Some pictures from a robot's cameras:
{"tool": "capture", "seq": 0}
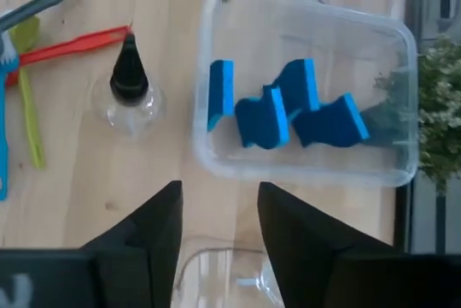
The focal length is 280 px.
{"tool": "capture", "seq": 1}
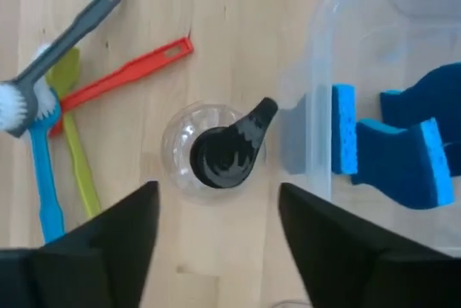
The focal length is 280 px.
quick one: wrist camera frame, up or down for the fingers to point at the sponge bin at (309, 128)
Up.
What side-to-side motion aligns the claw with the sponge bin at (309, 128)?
Right: 56 millimeters.
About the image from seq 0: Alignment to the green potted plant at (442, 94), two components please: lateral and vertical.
Right: 256 millimeters; up: 12 millimeters.
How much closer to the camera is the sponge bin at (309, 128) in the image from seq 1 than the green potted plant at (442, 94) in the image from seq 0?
135 millimeters.
